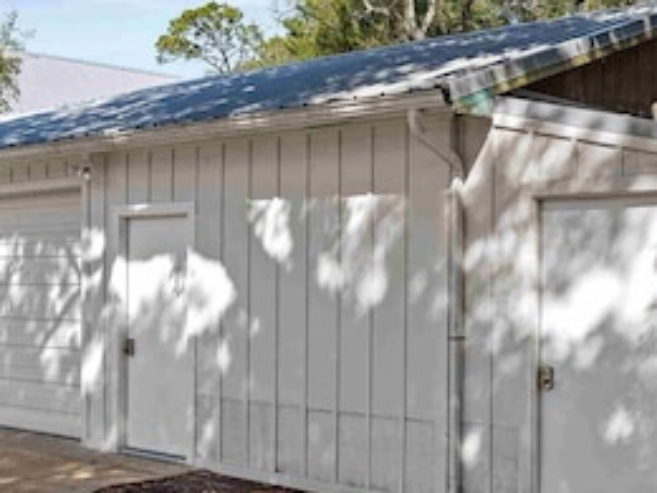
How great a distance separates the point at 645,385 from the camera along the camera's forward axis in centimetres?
573

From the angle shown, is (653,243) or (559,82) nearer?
(653,243)

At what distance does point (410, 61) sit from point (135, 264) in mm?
2813

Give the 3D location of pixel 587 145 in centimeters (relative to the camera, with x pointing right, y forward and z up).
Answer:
(148, 595, 58)

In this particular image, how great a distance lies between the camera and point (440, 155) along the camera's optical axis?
21.2 feet

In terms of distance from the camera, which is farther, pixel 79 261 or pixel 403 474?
pixel 79 261

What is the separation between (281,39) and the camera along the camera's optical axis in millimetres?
28047

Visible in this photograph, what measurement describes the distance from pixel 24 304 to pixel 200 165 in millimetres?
2805

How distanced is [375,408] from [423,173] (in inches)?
62.0

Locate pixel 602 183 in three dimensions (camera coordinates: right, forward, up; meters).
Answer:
(1.56, 5.88, 0.36)

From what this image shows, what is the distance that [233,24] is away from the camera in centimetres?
3086

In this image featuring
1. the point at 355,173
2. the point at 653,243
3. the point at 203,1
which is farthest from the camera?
the point at 203,1

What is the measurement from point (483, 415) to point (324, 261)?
155 cm

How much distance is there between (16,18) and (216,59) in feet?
33.0

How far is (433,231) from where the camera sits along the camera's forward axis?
6535mm

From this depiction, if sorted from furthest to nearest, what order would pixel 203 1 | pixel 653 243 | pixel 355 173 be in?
pixel 203 1, pixel 355 173, pixel 653 243

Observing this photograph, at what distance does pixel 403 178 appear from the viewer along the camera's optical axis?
22.0 ft

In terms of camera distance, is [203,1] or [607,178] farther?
[203,1]

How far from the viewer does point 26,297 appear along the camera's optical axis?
968 cm

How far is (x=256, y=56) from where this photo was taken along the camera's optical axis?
3015cm

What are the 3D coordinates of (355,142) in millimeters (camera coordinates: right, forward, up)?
(179, 6962, 693)

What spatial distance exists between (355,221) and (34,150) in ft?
11.1

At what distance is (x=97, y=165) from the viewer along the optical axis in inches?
345
